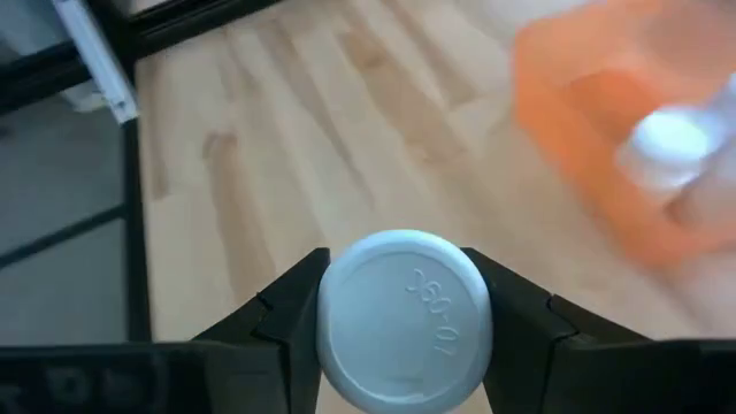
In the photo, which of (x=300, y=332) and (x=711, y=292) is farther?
(x=711, y=292)

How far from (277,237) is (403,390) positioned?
22.8 cm

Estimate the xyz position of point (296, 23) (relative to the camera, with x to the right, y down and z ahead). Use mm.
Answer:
(-83, -217, 443)

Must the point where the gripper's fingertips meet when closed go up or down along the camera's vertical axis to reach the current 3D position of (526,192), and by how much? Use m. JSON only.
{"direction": "up", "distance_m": 0.028}

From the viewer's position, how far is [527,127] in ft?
1.01

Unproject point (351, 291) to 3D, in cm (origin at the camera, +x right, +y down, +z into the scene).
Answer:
(-0.3, 1.9, 8.3)

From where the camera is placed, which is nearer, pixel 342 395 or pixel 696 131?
pixel 342 395

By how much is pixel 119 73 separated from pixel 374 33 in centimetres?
28.3

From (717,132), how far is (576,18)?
0.423 ft

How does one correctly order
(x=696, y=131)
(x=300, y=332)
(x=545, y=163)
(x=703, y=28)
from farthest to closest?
(x=703, y=28) → (x=545, y=163) → (x=696, y=131) → (x=300, y=332)

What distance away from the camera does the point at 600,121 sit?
0.30 meters

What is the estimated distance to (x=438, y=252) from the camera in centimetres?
8.2

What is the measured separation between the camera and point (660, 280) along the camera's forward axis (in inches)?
9.05

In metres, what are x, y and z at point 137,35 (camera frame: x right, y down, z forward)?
(-0.277, -0.207, 0.449)

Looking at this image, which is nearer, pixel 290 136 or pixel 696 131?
pixel 696 131

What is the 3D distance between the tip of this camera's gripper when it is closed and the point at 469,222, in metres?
0.18

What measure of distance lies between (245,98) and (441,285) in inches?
14.24

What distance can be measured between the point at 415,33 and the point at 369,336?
0.38 meters

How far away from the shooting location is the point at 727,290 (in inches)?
8.69

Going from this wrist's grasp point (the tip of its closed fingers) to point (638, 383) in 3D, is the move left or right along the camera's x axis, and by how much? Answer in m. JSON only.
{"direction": "right", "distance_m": 0.022}

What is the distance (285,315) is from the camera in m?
0.07

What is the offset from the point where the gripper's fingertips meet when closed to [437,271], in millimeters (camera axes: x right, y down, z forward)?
(5, -4, -28)

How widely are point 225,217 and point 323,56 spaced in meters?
0.20

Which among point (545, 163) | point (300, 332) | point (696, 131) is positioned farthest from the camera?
point (545, 163)

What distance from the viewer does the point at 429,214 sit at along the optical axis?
11.09 inches

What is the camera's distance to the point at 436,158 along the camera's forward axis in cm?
30.7

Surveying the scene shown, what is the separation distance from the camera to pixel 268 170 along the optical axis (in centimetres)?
33.2
